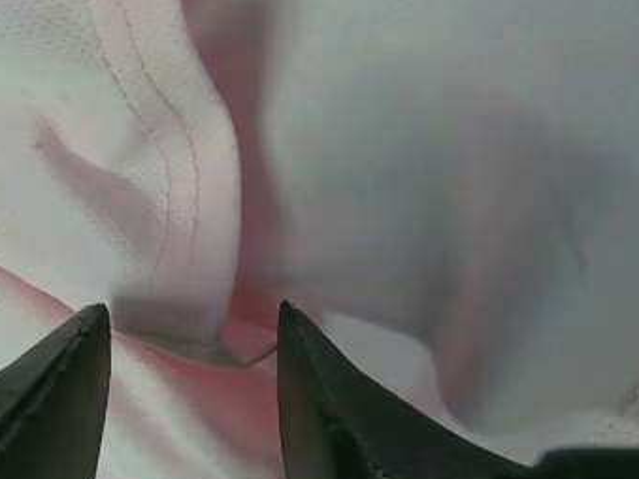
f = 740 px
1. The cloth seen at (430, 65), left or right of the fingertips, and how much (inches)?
right by 1.6 inches
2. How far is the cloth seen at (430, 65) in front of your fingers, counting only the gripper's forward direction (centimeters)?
2.2 centimeters
